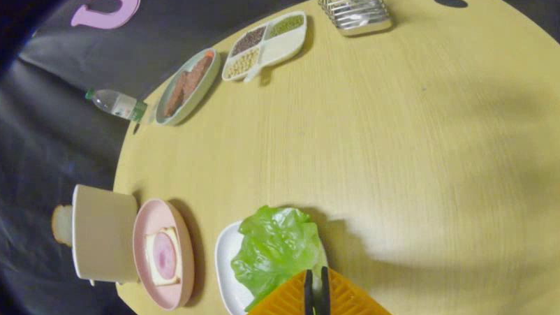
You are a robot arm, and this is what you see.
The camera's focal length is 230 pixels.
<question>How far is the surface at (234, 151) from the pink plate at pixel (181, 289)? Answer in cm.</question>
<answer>23.6 centimeters.</answer>
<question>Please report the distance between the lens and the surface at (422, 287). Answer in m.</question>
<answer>0.133 meters.</answer>
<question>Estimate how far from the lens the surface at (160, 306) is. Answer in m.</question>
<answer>0.273 meters.</answer>
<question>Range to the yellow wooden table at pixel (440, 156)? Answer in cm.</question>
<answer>16.5 centimeters.</answer>
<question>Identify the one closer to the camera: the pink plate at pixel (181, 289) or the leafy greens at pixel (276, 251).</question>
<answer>The leafy greens.</answer>
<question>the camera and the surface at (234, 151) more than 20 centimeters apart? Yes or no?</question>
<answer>Yes.</answer>
